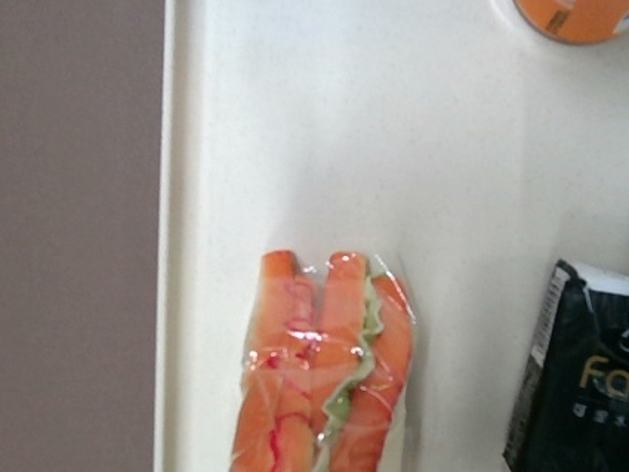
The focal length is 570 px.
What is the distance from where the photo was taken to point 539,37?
191 millimetres

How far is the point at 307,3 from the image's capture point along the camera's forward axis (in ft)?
0.661

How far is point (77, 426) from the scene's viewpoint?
0.223 m

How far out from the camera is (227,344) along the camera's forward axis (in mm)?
211

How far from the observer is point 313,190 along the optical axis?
20.4cm

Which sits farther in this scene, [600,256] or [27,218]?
[27,218]

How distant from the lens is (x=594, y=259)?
192 mm

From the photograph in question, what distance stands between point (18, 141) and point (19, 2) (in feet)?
0.162

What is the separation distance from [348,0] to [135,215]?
0.107 m

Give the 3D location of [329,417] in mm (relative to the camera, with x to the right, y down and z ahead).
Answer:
(4, 44, 137)

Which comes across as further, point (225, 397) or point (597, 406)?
point (225, 397)

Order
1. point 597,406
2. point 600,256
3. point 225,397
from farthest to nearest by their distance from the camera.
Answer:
1. point 225,397
2. point 600,256
3. point 597,406

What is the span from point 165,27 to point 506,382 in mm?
176

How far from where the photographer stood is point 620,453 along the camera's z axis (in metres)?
0.165

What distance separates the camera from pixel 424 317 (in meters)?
0.200

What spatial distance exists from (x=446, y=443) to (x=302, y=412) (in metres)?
0.086

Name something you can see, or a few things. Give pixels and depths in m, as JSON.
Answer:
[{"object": "tray", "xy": [320, 98], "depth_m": 0.202}, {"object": "sandwich", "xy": [320, 410], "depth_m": 0.139}]

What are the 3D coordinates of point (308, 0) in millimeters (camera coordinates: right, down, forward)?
(-2, -80, 201)
